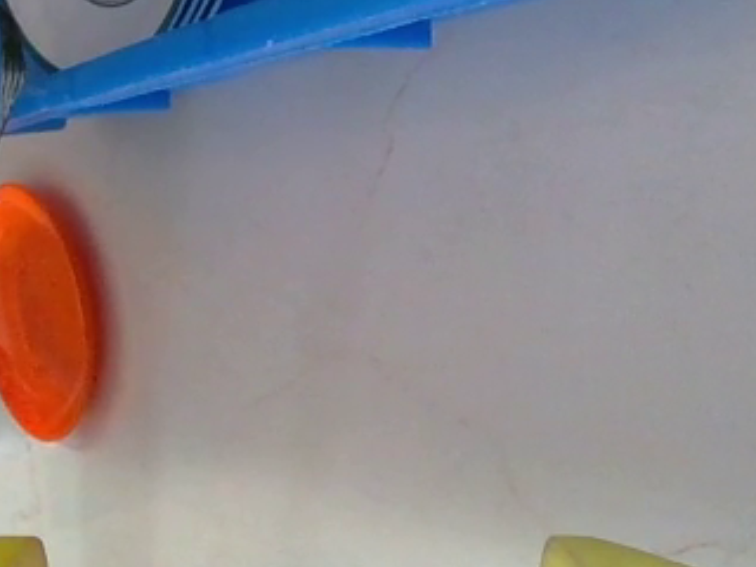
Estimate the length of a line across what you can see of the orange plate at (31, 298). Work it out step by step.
Physical size ≈ 14.7 cm
Opposite edges: (11, 186), (58, 439)
Apparent size = √((58 − 11)² + (439 − 186)²) = 257 px
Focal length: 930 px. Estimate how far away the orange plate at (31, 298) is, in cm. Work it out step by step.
Depth = focal length × physical size / apparent size = 930 × 14.7 / 257 = 53.2 cm
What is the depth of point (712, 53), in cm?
23.3
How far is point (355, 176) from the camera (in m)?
0.338
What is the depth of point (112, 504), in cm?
52.3
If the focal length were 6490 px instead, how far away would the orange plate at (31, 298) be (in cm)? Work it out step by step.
Depth = focal length × physical size / apparent size = 6490 × 14.7 / 257 = 371.2 cm
